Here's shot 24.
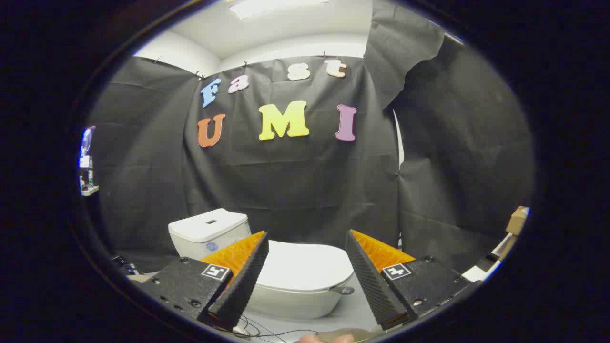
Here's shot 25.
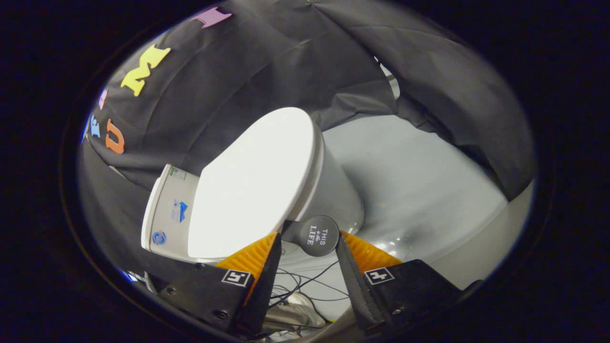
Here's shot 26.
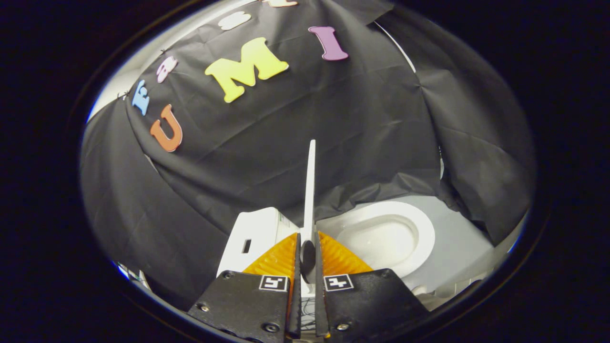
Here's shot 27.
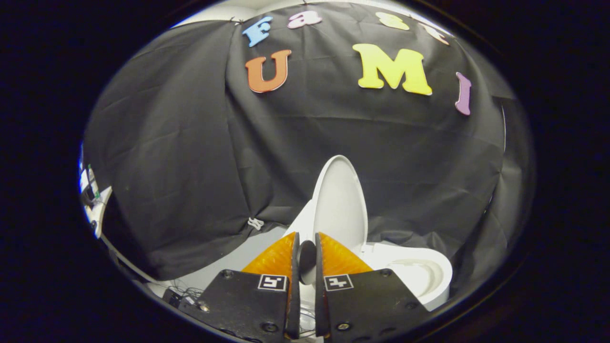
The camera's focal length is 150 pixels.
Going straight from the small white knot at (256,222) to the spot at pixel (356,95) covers 52.9 inches.
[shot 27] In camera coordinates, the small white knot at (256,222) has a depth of 49.6 inches.
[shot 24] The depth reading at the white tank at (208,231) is 16.4 inches.
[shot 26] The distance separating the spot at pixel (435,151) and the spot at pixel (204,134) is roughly 61.0 inches.
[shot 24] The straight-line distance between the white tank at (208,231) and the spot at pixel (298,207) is 31.6 inches.
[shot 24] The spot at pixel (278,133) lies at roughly 43.5 inches from the camera.
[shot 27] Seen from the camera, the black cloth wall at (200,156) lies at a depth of 30.8 inches.
